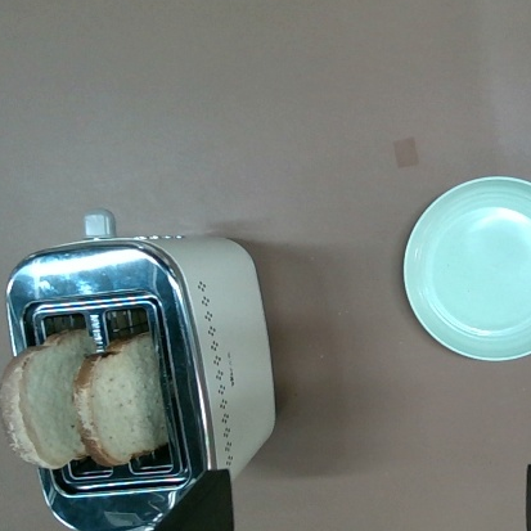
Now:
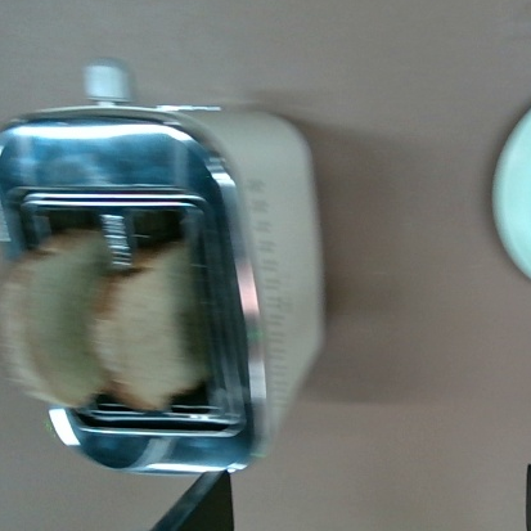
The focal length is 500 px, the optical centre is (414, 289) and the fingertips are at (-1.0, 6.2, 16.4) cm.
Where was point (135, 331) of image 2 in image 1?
[105, 399]
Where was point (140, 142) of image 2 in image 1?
[116, 261]
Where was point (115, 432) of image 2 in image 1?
[90, 496]
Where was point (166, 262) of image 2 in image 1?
[134, 348]
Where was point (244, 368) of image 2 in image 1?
[196, 431]
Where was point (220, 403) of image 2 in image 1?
[179, 461]
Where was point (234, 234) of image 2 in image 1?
[183, 321]
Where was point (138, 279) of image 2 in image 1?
[110, 359]
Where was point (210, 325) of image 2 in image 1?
[168, 396]
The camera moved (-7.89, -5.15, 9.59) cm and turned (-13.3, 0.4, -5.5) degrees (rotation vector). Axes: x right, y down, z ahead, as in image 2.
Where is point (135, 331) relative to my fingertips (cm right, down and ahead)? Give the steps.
Same point in image 1: (105, 399)
Lens distortion: small
Without the rotation = (105, 399) rotated by (13.3, -0.4, 5.5) degrees = (102, 252)
Shift in y = 252 − 331 = -79 px
Pixels from centre = 252 − 289 = -37 px
Depth = (focal length × move down − pixels from centre × move ahead) ÷ shift = (500 × (-5.15) − (-37) × 9.59) ÷ (-79) = (-2575 − (-354.83)) ÷ (-79) = -2220.17 ÷ (-79) = 28.1 cm
Right of the camera = (x − centre x) × depth ÷ focal length = (135 − 414) × 28.1 ÷ 500 = -15.7 cm
Down from the camera = (y − centre y) × depth ÷ focal length = (331 − 289) × 28.1 ÷ 500 = 2.4 cm
From the fingertips = (right, down, depth) − fingertips = (-15.7, 2.4, 28.1) − (-1.0, 6.2, 16.4) = (-14.7, -3.8, 11.7) cm
Would the fingertips close on that exact spot? no
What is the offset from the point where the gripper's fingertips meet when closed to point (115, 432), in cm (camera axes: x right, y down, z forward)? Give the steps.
Same point in image 1: (90, 496)
Lens distortion: small
Without the rotation = (90, 496) rotated by (13.3, -0.4, 5.5) degrees = (92, 341)
Shift in y = 341 − 432 = -91 px
Pixels from centre = 341 − 289 = 52 px
Depth = (focal length × move down − pixels from centre × move ahead) ÷ shift = (500 × (-5.15) − 52 × 9.59) ÷ (-91) = (-2575 − 498.68) ÷ (-91) = -3073.68 ÷ (-91) = 33.8 cm
Right of the camera ≈ -20.5 cm
Down from the camera ≈ 9.8 cm
From the fingertips = (right, down, depth) − fingertips = (-20.5, 9.8, 33.8) − (-1.0, 6.2, 16.4) = (-19.5, 3.6, 17.4) cm
Would the fingertips close on that exact spot? no
